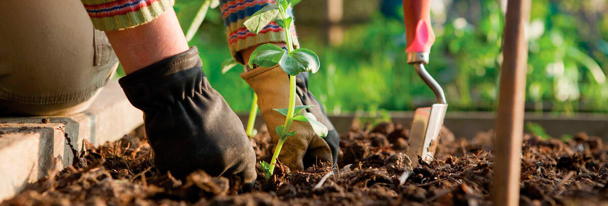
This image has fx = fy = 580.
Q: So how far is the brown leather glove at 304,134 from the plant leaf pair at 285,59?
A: 14.4 cm
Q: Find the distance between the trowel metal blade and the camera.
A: 77.4 cm
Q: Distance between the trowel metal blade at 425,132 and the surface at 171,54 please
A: 36.0 cm
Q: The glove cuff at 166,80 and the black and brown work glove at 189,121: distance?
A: 4.6 cm
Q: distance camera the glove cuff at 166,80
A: 57.5 cm
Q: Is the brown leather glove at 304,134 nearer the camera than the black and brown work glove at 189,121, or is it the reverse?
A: the black and brown work glove
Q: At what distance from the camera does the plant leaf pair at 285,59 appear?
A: 57.3 cm
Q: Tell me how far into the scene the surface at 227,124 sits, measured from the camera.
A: 60.8 cm
